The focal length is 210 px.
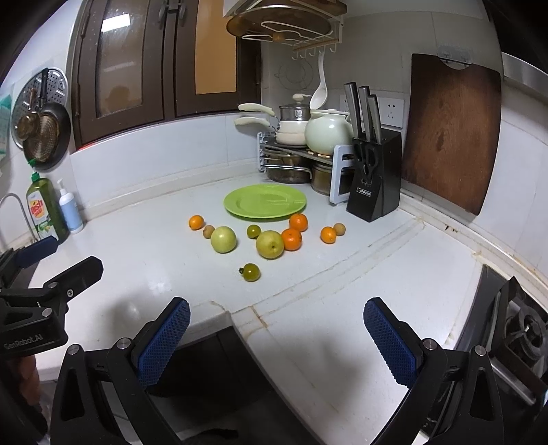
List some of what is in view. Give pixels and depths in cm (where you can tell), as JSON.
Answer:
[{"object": "gas hob", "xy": [514, 325]}, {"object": "green plate", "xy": [264, 200], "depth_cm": 59.6}]

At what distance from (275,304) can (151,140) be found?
659 mm

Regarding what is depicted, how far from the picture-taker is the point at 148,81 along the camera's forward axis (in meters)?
0.497

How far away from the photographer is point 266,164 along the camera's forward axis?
0.730 meters

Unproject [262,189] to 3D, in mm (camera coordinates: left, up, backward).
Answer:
(46, 141, -646)

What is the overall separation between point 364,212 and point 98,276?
21.00 inches

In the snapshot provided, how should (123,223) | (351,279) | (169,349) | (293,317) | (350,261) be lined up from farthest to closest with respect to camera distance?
(123,223), (350,261), (351,279), (293,317), (169,349)

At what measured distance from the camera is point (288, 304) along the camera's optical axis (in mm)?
295

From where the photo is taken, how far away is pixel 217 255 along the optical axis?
15.30 inches

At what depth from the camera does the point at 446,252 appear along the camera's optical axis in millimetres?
387

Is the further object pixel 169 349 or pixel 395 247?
pixel 395 247

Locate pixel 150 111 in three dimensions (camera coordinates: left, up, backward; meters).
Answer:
(0.456, 0.444, -0.563)

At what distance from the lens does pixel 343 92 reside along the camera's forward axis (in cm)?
60.5

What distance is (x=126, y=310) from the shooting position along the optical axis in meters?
0.258

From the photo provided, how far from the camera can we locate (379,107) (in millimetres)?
516

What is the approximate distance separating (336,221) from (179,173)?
565 millimetres

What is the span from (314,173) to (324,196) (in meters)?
0.082
